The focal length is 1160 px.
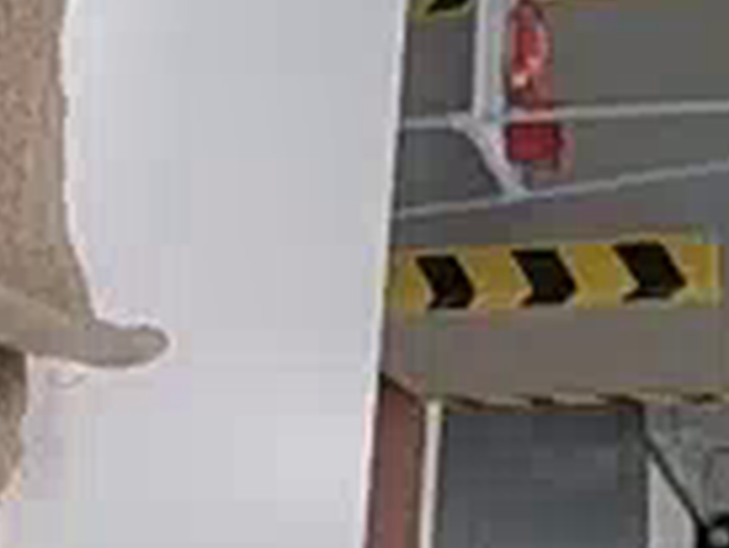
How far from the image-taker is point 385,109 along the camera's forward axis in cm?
52.0

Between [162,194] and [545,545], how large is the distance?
4.239 meters

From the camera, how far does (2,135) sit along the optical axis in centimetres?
25.3

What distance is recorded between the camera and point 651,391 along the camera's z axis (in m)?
2.738

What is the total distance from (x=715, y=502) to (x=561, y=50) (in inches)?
242.77

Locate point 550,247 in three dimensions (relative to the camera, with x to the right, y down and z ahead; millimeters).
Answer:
(334, -49, 2185)

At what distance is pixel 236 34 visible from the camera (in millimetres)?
394

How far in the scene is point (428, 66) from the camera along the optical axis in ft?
7.952

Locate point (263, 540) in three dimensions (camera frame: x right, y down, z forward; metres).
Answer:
(-0.035, 0.091, 0.393)

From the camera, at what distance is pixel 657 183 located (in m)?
2.135

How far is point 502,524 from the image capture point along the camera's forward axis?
3.919 meters

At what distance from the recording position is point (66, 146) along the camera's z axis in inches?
11.82

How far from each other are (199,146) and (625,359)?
2249mm

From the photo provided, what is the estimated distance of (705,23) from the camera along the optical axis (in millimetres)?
2248

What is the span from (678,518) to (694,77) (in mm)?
5902

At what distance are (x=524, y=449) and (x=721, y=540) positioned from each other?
513.2cm

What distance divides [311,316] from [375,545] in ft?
8.143

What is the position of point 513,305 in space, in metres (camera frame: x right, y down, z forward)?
(0.273, 0.061, 2.237)
